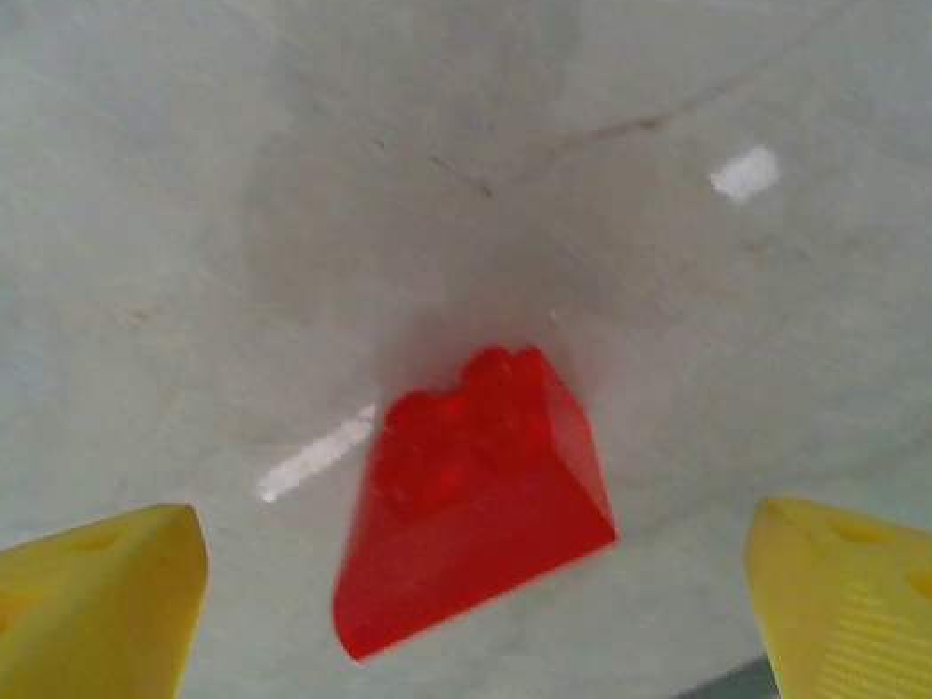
How much reach is still needed along the approach axis to get level with the red sloped lego seen at 474,495?
0.8 cm or so.
